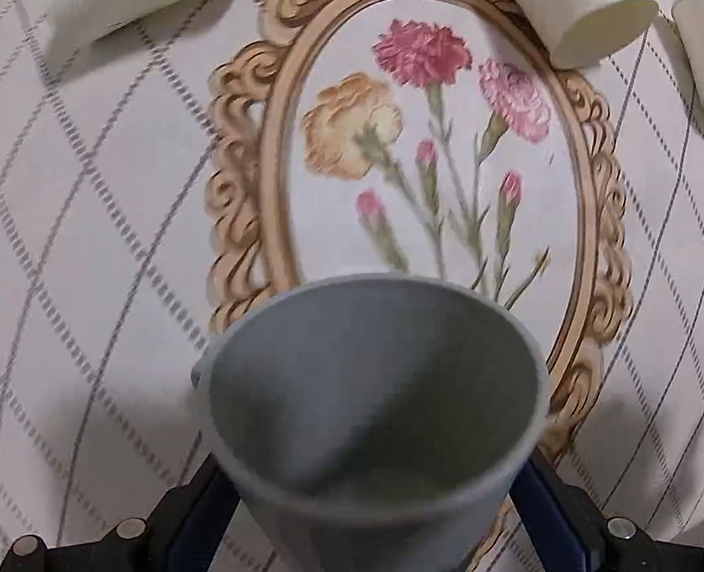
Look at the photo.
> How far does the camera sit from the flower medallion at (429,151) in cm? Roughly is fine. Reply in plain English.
Along the camera's viewing axis, the flower medallion at (429,151) is 18 cm out.
